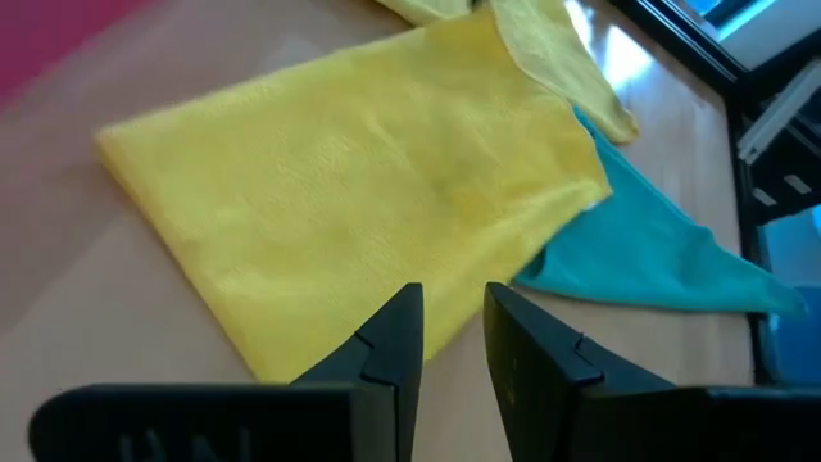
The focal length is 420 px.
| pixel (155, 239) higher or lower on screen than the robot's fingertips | higher |
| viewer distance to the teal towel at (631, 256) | 0.335 m |
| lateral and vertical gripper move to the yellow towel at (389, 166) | 0.027 m left; 0.005 m up |
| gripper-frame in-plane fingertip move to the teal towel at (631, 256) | 0.165 m right; 0.075 m down |
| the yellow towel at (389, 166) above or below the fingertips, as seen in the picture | above |
